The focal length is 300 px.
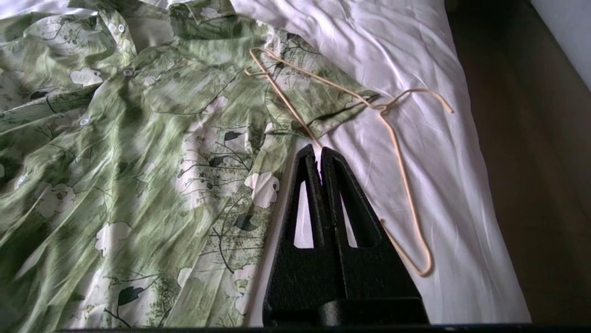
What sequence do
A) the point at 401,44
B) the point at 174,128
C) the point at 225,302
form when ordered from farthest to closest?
1. the point at 401,44
2. the point at 174,128
3. the point at 225,302

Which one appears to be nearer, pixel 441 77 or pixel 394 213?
pixel 394 213

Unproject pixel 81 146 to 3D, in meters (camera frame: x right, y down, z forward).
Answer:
(-0.281, -0.027, 0.382)

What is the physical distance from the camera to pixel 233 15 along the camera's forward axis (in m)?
0.517

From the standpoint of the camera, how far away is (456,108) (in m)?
0.444

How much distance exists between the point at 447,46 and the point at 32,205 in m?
0.661

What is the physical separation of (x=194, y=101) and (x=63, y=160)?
178 mm

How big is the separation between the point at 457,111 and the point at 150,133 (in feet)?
1.449

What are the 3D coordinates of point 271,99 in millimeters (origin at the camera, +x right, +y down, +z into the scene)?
(-35, -95, 420)

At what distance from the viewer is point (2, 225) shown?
29.9 centimetres

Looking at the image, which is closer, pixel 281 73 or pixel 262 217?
pixel 262 217

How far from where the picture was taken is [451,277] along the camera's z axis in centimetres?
29.4

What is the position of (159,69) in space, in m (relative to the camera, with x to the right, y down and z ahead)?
(-0.219, -0.156, 0.470)

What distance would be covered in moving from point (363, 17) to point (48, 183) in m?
0.559

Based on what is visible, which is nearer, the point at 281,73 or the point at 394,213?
the point at 394,213

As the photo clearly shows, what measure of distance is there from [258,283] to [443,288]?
18.0 cm

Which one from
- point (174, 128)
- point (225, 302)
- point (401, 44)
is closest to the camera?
point (225, 302)

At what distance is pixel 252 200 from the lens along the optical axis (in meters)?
0.330

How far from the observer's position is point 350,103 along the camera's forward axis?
43.3cm

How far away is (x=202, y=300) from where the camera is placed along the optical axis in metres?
0.275

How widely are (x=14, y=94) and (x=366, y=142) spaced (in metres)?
0.500

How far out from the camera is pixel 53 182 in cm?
34.5

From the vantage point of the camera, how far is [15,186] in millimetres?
337
